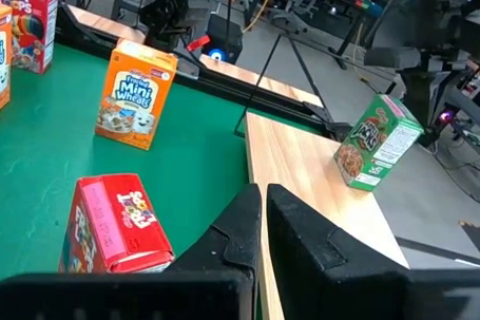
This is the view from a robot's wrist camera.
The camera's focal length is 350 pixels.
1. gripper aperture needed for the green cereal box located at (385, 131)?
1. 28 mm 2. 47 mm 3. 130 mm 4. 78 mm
4
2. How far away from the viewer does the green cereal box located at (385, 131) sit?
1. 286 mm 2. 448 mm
2
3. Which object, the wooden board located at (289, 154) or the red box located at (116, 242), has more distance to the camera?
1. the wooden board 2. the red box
1
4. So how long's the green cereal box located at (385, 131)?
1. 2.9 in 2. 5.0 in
2
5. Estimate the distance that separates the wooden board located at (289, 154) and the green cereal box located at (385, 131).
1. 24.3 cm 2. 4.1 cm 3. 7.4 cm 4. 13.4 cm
4
